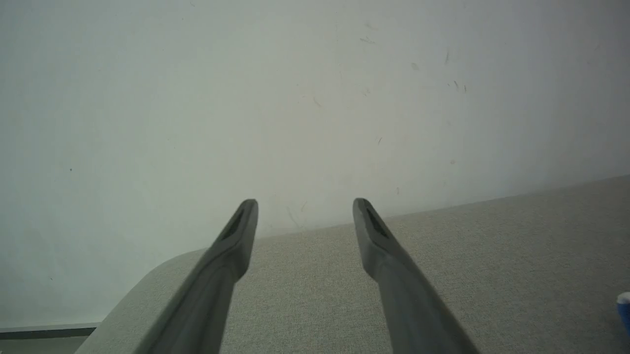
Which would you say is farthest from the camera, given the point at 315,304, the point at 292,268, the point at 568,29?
the point at 568,29

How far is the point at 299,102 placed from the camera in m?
0.50

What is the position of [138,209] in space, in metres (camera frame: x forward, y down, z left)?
(0.608, 0.101, 0.452)

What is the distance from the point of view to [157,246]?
653mm

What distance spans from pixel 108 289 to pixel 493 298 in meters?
0.99

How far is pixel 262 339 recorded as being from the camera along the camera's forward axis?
0.26 m

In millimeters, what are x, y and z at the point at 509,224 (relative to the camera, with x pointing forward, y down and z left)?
(332, 76, -275)

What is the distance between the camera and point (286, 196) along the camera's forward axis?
0.59 meters

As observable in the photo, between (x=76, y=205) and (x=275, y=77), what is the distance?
0.63m

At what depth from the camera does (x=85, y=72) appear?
1.582ft

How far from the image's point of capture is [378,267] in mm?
78

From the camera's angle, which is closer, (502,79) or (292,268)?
(292,268)

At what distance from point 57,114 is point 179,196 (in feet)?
1.07

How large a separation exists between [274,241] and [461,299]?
31.7cm

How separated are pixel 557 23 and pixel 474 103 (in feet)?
0.67

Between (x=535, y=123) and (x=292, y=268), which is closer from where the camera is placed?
(x=292, y=268)

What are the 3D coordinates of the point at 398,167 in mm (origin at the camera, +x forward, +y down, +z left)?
(552, -6, -194)

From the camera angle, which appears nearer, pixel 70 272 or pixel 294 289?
pixel 294 289

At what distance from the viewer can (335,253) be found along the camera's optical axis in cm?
37.8

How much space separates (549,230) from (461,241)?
10.8 centimetres

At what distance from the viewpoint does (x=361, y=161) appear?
0.55m

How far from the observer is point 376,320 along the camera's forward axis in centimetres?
24.7

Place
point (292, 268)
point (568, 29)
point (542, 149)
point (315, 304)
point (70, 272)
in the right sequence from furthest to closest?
1. point (70, 272)
2. point (542, 149)
3. point (568, 29)
4. point (292, 268)
5. point (315, 304)
